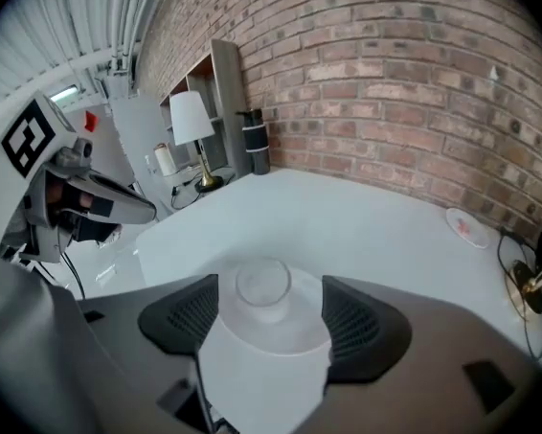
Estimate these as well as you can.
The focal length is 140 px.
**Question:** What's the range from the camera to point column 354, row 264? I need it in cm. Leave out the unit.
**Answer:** 22.1

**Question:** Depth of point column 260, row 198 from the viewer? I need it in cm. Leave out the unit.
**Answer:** 42.1

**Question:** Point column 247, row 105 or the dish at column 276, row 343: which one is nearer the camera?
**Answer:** dish at column 276, row 343

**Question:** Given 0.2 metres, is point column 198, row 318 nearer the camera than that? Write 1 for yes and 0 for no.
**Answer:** 1

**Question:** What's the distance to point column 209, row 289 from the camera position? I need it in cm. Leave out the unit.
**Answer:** 8.5

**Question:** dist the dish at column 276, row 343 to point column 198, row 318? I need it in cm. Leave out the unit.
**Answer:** 13.3

